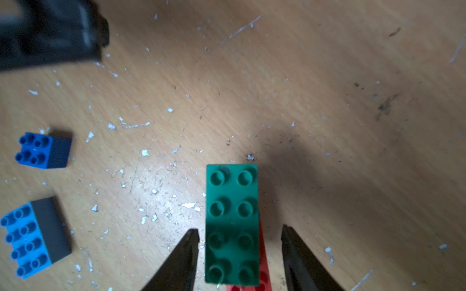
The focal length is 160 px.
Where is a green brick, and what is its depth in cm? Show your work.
Location: (232, 215)
Edges: (206, 225), (258, 225)
Size in pixels = 258 - 206 = 52 px
Actual size ≈ 2.7 cm
Distance = focal length · actual size / size in pixels = 160 · 2.7 / 52 = 8.3 cm
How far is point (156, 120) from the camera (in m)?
0.182
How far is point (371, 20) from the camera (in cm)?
17.7
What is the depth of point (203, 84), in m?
0.182
